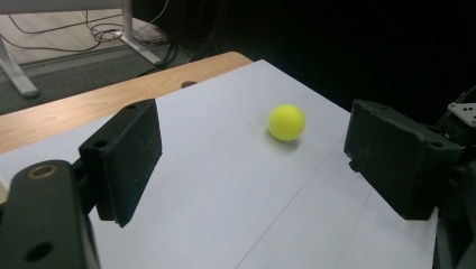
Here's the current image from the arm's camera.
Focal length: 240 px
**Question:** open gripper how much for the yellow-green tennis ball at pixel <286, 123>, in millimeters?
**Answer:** 63 mm.

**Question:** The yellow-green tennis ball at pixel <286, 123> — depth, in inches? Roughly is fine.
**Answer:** 16 in.

